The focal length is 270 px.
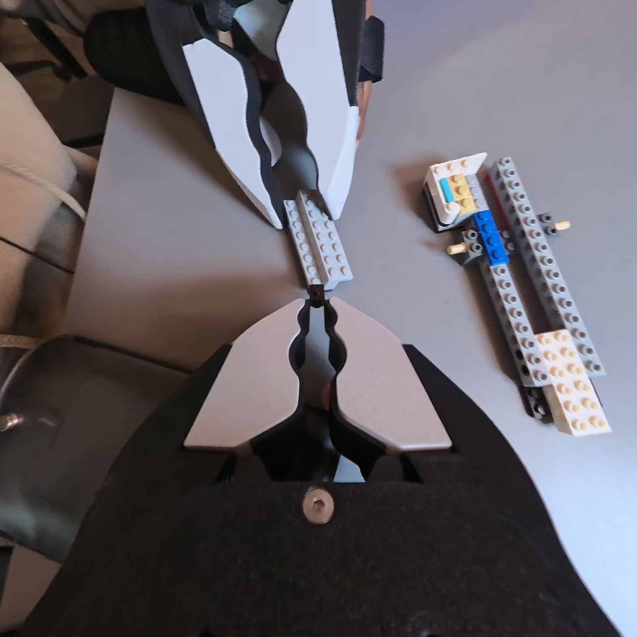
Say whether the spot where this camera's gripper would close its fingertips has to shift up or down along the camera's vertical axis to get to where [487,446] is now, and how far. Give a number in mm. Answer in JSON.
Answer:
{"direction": "down", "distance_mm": 39}

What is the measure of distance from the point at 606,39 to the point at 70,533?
1.478 ft

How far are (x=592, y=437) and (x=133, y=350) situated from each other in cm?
26.6

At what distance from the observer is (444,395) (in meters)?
0.076

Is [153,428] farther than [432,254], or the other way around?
[432,254]

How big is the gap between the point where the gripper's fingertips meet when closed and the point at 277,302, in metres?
0.038

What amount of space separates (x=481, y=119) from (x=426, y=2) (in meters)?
0.119

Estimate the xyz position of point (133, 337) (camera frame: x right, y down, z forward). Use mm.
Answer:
(-123, 13, 178)

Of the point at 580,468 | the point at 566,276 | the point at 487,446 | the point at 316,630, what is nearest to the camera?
the point at 316,630

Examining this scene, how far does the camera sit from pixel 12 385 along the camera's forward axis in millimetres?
168

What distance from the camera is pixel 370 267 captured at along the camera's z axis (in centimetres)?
16.8

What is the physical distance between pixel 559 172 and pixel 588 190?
0.77 inches

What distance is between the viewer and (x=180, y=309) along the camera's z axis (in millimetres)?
179

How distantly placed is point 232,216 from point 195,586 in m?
0.191

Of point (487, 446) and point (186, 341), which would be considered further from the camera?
point (186, 341)

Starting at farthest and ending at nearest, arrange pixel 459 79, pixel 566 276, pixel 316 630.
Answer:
pixel 459 79 → pixel 566 276 → pixel 316 630

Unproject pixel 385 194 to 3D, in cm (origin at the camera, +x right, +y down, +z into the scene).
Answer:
(4.5, -8.3, 17.8)

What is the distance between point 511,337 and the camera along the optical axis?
14.2 centimetres

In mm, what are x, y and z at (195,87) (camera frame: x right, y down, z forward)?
(-61, -115, 134)

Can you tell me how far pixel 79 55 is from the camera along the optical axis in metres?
0.759

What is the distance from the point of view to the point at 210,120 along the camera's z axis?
141 mm

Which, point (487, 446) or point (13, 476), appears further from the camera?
point (13, 476)

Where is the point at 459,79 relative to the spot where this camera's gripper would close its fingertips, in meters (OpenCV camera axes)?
(0.100, -0.161, 0.045)

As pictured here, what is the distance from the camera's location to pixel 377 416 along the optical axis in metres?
0.070

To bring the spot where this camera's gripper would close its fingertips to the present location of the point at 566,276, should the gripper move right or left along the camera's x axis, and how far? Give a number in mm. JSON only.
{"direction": "right", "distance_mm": 141}

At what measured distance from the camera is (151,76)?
209mm

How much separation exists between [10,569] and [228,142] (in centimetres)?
27.4
